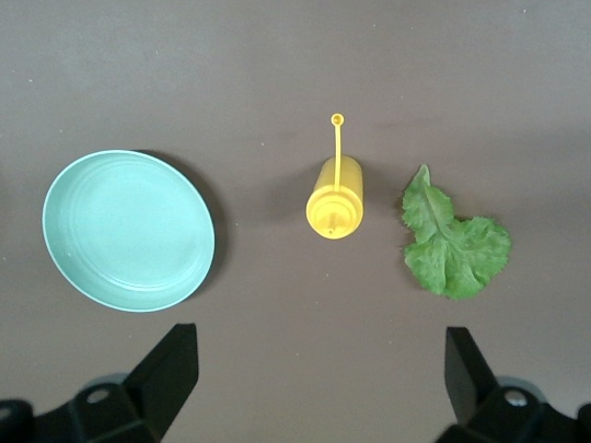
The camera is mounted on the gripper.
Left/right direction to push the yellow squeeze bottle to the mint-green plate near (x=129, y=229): left.
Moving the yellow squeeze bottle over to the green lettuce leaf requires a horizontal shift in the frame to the right.
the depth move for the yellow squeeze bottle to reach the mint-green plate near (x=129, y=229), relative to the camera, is farther
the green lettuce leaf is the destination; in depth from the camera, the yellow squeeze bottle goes farther
